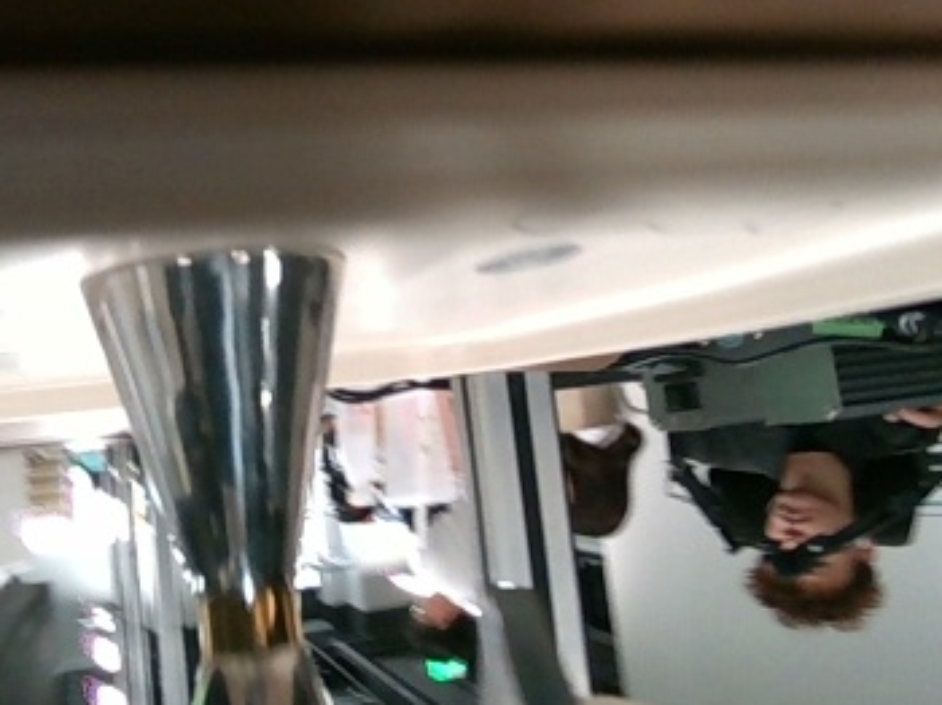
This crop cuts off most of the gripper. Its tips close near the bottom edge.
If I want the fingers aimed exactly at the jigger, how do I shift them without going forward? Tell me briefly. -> Roughly 0.006 metres left and 0.057 metres up.
